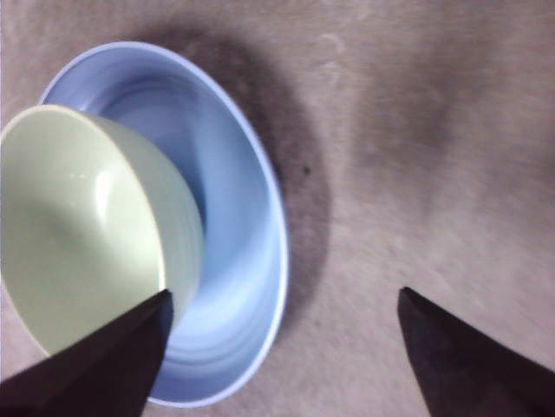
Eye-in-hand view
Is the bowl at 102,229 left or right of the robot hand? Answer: For the bowl at 102,229, it's left.
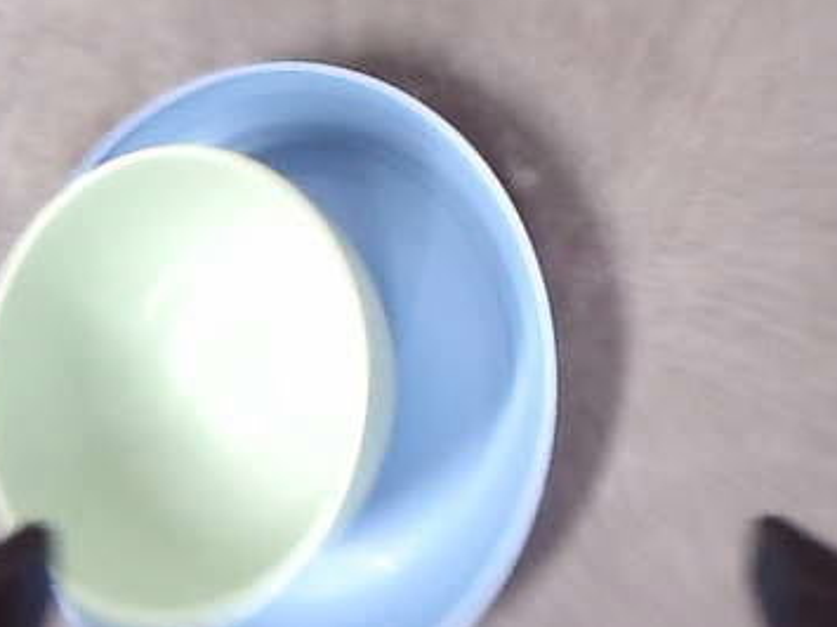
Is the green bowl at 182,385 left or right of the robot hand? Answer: For the green bowl at 182,385, it's left.
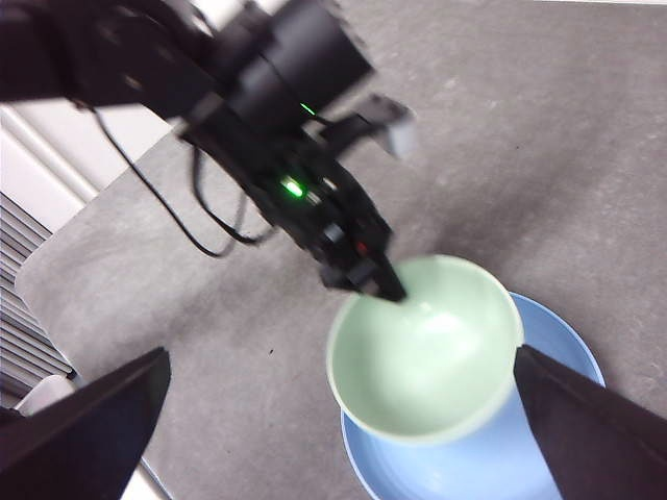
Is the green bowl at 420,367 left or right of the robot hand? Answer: For the green bowl at 420,367, it's right.
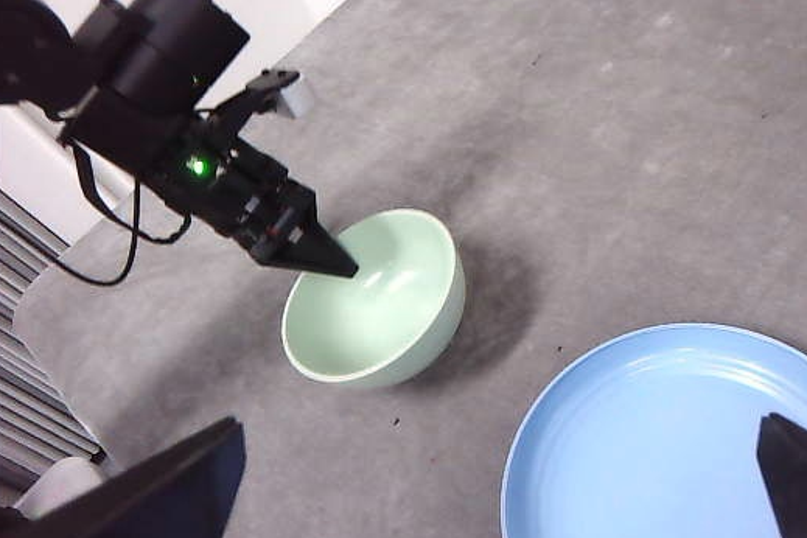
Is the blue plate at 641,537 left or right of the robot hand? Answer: For the blue plate at 641,537, it's right.
